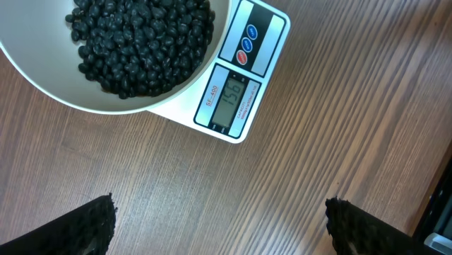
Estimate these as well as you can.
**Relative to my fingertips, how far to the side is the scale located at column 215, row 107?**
It comes to 0.4 inches left.

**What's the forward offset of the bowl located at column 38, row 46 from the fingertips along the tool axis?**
Approx. 4.7 inches.

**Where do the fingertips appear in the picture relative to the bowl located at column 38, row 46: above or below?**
The fingertips appear below the bowl located at column 38, row 46 in the picture.

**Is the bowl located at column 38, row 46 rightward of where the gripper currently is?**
no

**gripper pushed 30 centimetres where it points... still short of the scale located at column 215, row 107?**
no

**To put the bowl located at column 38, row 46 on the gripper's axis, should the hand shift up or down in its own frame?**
It's up.

